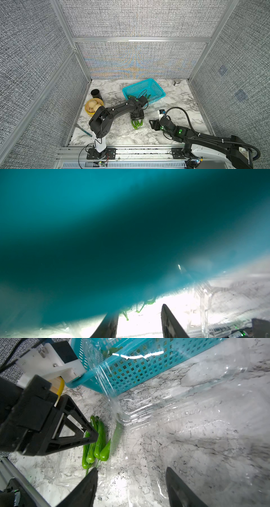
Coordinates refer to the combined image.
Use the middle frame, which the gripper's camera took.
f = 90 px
Input: What distance is the point at (177,285) from the camera at, in m? Format: JSON
Output: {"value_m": 0.163}
Input: How far is the point at (160,321) from where the picture was taken, in m? Format: JSON
Output: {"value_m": 0.213}
Input: Give me the range from the camera to the point at (215,297). I need it in m. Format: JSON
Output: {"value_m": 0.200}
